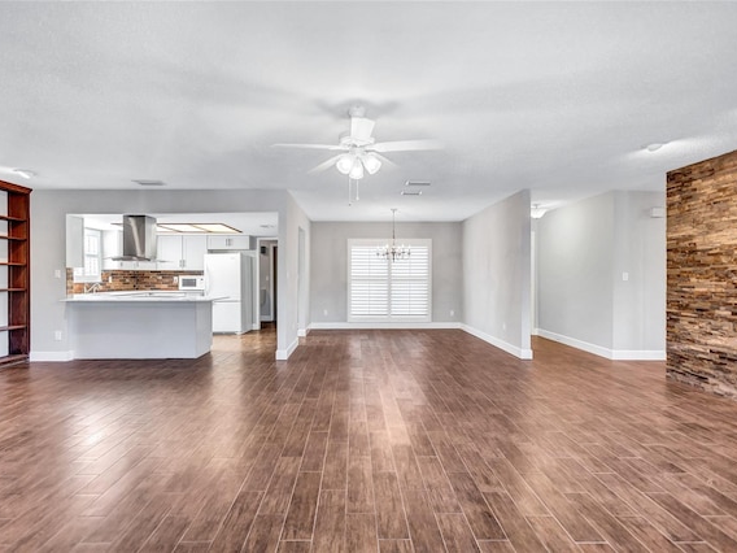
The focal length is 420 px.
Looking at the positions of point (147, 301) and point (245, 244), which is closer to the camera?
point (147, 301)

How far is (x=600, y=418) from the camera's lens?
3.58 meters

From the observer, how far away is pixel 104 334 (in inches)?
237

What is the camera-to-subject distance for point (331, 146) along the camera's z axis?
3.58 m

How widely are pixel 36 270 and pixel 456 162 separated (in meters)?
5.96

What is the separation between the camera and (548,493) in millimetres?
2332

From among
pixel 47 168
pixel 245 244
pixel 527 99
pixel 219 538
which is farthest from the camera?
pixel 245 244

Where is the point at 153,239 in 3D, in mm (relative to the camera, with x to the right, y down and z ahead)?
(-3293, -566, 6313)

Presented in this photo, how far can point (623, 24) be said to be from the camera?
2.10 m

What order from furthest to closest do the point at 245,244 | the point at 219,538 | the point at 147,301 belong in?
the point at 245,244 > the point at 147,301 > the point at 219,538

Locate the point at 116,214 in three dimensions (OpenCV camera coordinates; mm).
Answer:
(-3700, -902, 6026)

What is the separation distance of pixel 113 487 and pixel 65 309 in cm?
465

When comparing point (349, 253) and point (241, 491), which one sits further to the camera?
point (349, 253)

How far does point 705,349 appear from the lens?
450cm

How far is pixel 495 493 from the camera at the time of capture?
7.63ft

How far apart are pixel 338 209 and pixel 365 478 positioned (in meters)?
5.93

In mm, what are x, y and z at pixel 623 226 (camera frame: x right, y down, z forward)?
(3699, -726, 6152)

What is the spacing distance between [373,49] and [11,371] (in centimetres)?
594

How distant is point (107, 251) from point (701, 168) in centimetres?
995

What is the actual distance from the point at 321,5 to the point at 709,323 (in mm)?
4892

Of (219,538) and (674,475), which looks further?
(674,475)

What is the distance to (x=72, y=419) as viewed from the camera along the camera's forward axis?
11.3 ft

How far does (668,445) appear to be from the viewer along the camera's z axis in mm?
3002
